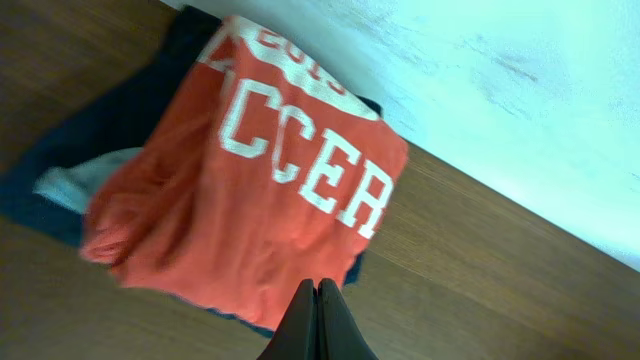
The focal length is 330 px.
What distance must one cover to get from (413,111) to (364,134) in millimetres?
132

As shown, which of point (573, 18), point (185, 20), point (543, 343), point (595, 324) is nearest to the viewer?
point (573, 18)

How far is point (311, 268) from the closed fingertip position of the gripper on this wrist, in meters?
0.147

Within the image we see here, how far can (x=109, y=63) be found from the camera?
1.050ft

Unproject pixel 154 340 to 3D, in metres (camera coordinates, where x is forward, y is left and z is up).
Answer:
(0.293, 0.152, -0.145)

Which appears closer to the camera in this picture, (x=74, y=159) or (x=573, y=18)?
(x=573, y=18)

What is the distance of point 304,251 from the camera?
23.8cm

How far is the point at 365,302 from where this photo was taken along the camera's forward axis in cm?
35.9

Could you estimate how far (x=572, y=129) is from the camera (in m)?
0.288

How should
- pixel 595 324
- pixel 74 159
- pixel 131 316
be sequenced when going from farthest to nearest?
pixel 595 324, pixel 131 316, pixel 74 159

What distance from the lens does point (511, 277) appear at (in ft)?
1.393

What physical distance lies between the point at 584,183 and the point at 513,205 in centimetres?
10.4

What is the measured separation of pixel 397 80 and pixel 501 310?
1.046 ft

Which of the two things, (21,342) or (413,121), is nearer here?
(21,342)

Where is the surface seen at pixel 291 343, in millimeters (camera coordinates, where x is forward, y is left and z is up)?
(60, 6, -30)

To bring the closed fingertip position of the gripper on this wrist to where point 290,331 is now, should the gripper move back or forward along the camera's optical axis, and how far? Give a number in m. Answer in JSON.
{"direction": "back", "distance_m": 0.031}

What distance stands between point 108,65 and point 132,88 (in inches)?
2.80

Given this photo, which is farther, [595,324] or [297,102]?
[595,324]

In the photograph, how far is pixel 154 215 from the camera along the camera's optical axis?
0.215 m

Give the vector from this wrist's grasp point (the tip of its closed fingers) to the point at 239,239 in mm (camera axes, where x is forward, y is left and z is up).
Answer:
(129, 55, -7)

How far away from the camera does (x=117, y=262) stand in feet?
0.691

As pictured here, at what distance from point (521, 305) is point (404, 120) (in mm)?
289

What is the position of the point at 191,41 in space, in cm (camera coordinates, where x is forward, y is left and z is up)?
(30.4, 12.2, 13.1)

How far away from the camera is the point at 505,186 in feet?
1.396

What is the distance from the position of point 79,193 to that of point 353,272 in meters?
0.249

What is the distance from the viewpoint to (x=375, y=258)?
373mm

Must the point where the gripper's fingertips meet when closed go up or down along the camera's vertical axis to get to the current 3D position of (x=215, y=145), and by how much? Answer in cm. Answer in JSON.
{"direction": "up", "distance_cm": 5.7}
